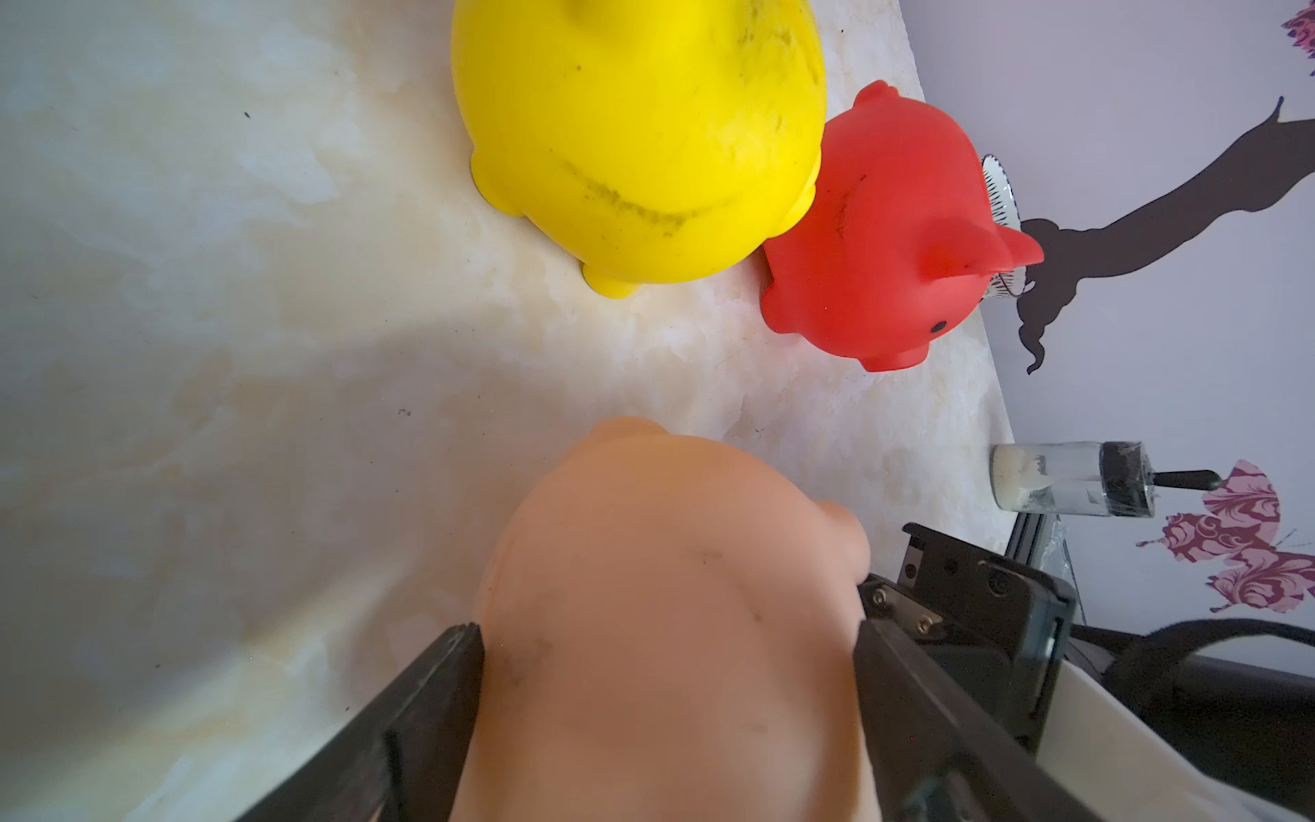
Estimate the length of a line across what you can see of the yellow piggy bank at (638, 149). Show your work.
True size ~ 10.0 cm
Opposite edges: (474, 149), (820, 149)
Size in pixels = 820 - 474 = 346 px
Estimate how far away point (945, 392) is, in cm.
42.7
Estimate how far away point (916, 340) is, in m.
0.219
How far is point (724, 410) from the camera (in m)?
0.232
